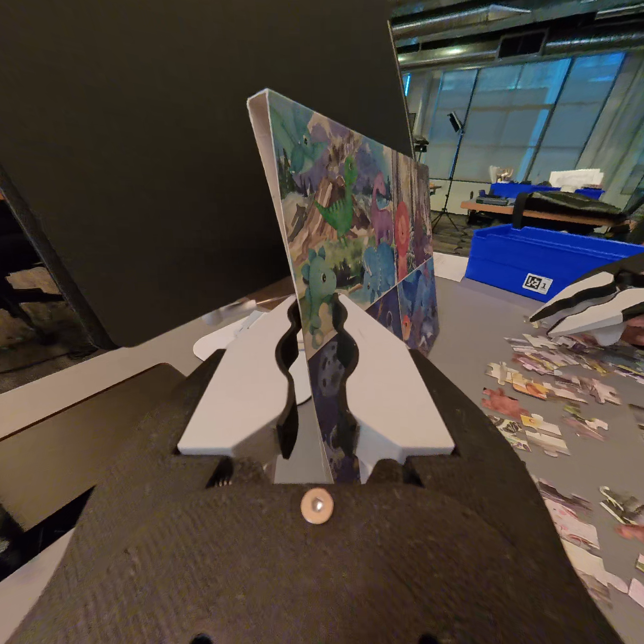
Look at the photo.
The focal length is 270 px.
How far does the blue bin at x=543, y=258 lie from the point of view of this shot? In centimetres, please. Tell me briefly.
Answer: 49.4 cm or so.
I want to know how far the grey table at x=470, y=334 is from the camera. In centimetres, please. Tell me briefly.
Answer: It's 39.9 cm away.
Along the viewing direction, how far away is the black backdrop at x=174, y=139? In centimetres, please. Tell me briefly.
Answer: It's about 11.3 cm away.
